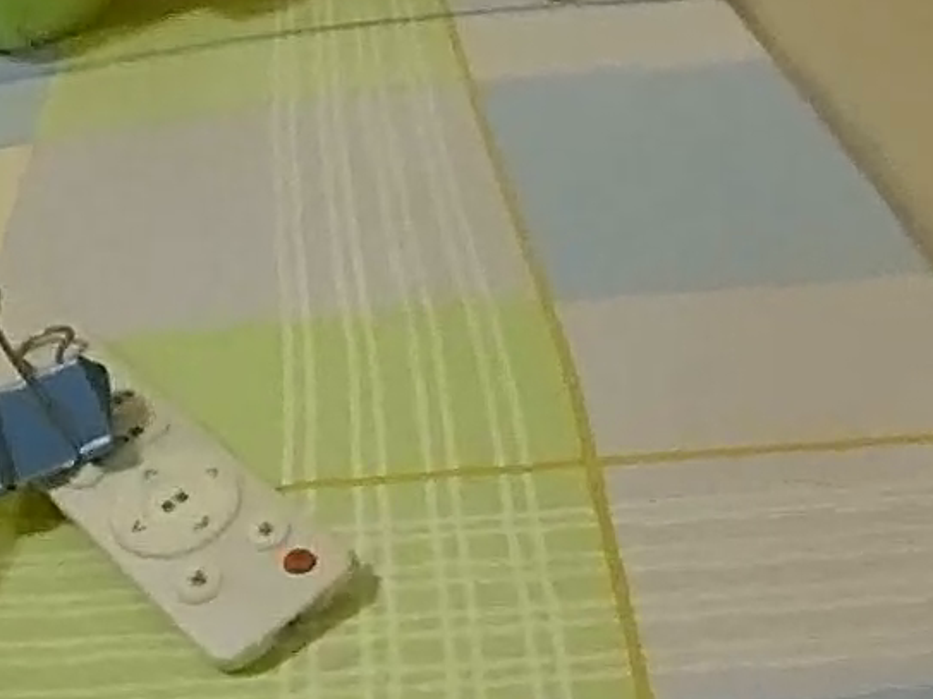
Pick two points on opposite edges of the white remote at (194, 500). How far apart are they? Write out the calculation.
True span ≈ 3.8 cm
Edges: (133, 579), (231, 455)
Span in the image = √((231 - 133)² + (579 - 455)²) = 158 px
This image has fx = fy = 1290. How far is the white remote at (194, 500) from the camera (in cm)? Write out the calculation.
Distance = focal length · true span / span in the image = 1290 · 3.8 / 158 = 31.0 cm
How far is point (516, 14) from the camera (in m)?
0.509
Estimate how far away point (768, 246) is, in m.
0.360
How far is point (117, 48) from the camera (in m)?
0.542
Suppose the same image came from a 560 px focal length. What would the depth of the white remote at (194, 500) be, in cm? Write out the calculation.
Distance = focal length · true span / span in the image = 560 · 3.8 / 158 = 13.5 cm
